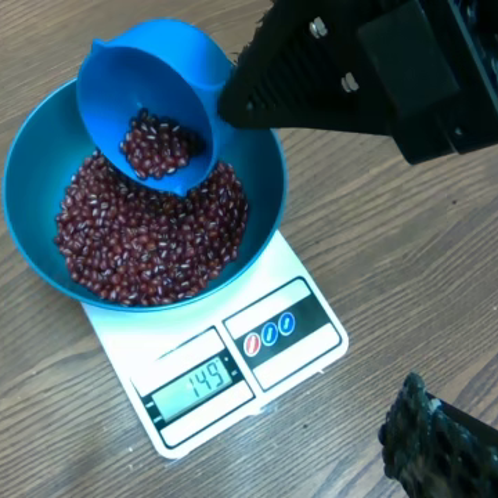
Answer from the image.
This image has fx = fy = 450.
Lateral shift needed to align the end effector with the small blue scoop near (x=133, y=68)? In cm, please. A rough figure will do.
Should be 3 centimeters left.

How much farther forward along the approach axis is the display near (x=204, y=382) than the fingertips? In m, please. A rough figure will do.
Approx. 0.16 meters.

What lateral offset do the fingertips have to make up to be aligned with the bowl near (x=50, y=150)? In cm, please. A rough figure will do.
For the bowl near (x=50, y=150): 9 centimeters left.

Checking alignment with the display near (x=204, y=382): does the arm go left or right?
From what I can see, right.

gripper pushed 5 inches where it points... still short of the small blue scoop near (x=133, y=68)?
yes

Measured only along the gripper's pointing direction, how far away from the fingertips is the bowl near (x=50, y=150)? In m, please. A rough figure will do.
0.23 meters more.

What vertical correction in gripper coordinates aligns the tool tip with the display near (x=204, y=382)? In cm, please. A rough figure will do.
It's 14 centimeters down in the gripper's frame.

